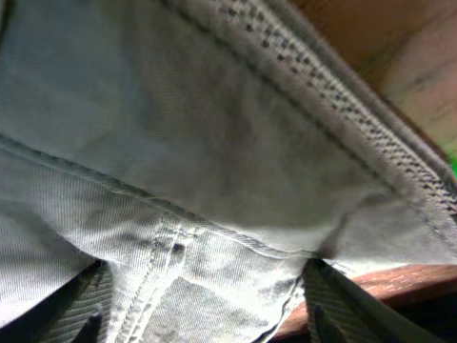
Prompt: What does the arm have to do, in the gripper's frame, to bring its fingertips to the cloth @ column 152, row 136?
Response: 0.4 inches left, 2.1 inches up and 0.8 inches back

